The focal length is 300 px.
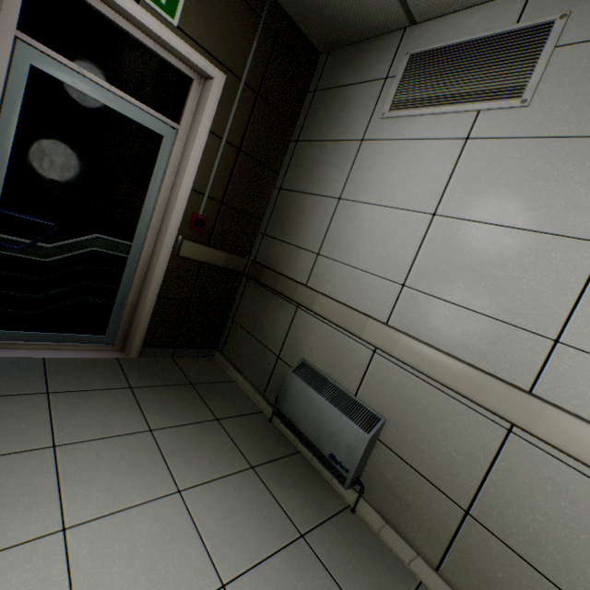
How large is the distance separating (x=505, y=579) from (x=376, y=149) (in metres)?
2.63

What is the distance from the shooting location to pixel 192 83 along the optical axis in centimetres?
240

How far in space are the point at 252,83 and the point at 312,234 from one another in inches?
55.6

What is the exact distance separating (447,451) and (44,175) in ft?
10.2

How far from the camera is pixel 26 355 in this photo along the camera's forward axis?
86.4 inches

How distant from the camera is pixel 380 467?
1869mm

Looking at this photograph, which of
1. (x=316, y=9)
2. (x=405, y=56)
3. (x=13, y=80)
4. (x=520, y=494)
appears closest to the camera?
(x=520, y=494)

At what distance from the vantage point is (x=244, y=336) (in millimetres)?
3020

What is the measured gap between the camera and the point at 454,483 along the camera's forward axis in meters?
1.58

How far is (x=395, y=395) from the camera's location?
73.7 inches

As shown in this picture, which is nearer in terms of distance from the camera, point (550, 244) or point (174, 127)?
point (550, 244)

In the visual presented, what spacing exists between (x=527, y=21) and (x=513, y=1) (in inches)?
8.7

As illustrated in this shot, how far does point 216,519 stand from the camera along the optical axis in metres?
1.51

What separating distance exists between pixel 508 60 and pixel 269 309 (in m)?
2.39

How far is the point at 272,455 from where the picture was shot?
2.12 m

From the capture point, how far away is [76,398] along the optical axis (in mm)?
1960

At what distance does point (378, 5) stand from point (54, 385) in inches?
139

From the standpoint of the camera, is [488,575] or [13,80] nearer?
[488,575]

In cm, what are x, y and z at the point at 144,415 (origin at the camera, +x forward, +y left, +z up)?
(204, 104, -83)

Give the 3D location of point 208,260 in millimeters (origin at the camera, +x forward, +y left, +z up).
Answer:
(2822, 825, 331)

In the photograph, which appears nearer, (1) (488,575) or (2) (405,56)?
(1) (488,575)

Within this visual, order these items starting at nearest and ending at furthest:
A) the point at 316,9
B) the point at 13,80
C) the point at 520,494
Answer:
1. the point at 520,494
2. the point at 13,80
3. the point at 316,9

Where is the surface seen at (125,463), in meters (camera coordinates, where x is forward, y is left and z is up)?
(1.63, 0.94, -0.93)
